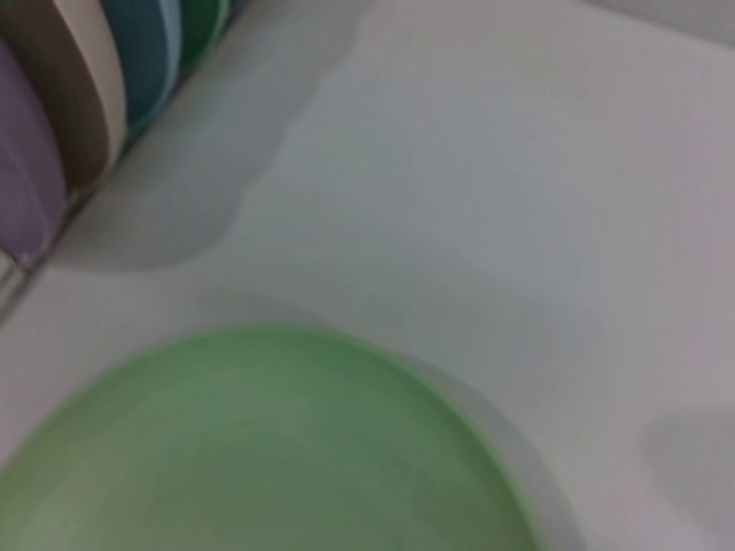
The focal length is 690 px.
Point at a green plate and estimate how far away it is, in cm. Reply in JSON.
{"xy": [264, 439], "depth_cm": 24.5}
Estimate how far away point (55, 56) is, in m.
0.213
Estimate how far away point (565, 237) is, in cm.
28.0
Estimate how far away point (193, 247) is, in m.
0.293
